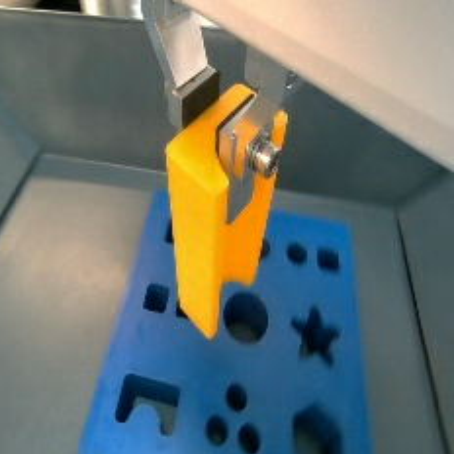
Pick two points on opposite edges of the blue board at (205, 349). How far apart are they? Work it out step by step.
True span: about 22.4 cm
Edge pixels: (115, 334), (362, 375)
Span in the image = sqrt((362 - 115)^2 + (375 - 334)^2) = 250 px
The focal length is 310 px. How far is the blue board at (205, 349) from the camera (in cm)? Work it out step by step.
Depth = focal length * true span / span in the image = 310 * 22.4 / 250 = 27.8 cm
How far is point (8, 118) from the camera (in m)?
0.459
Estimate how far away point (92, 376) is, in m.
0.319
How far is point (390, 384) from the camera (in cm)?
31.1
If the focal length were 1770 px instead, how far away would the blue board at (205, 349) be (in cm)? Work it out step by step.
Depth = focal length * true span / span in the image = 1770 * 22.4 / 250 = 158.6 cm
